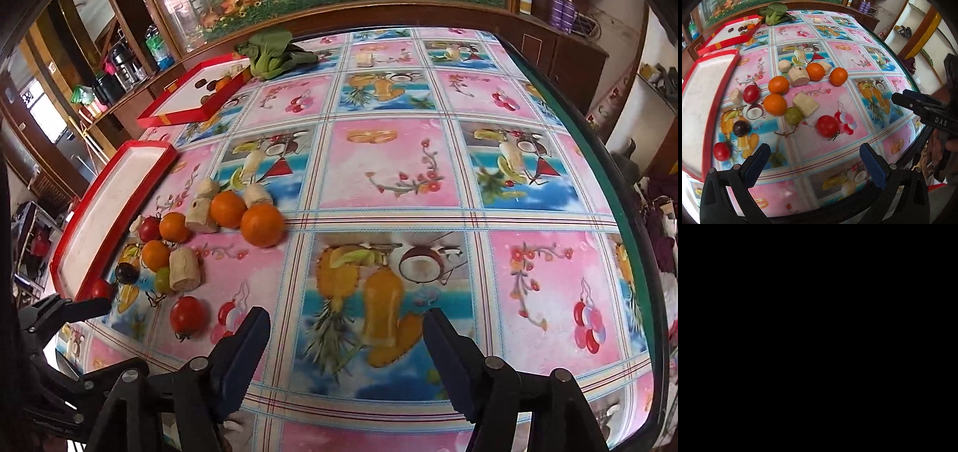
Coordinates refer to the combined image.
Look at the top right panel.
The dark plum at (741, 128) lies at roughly 129 millimeters from the camera.
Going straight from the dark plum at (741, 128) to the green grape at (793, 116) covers 83 millimeters.
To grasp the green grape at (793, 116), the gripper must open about 27 millimeters.
